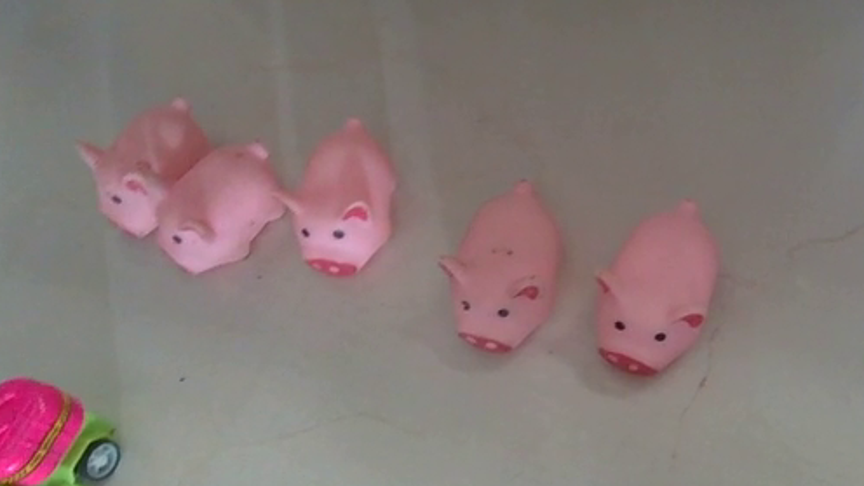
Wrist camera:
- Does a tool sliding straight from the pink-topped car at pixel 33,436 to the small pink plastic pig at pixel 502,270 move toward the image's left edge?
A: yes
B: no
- B
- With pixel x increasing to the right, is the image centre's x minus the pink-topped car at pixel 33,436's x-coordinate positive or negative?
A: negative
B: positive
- B
